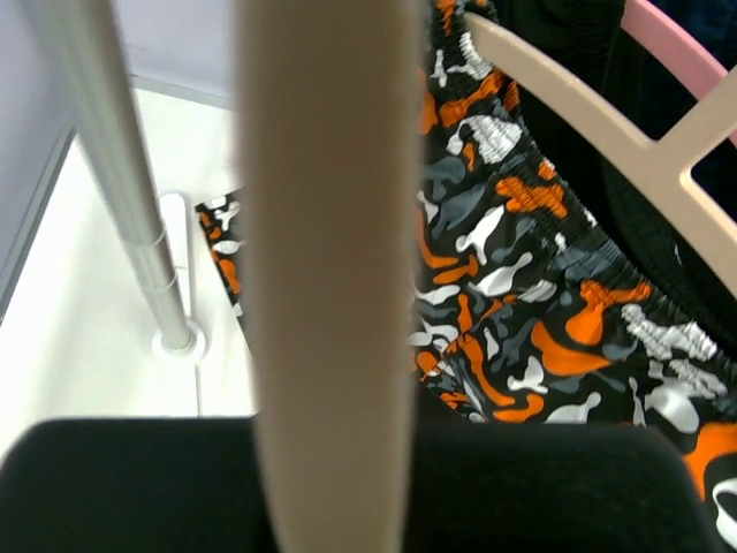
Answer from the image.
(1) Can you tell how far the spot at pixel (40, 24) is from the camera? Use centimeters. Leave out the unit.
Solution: 9.5
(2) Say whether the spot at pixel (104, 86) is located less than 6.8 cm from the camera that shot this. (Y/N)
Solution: N
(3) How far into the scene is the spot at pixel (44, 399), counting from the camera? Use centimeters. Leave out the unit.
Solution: 46.4
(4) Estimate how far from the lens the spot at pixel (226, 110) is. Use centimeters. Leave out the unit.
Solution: 62.8
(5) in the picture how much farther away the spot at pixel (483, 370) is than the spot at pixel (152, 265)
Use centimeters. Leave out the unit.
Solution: 8.3
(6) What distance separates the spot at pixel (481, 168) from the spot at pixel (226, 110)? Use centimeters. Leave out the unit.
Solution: 49.3
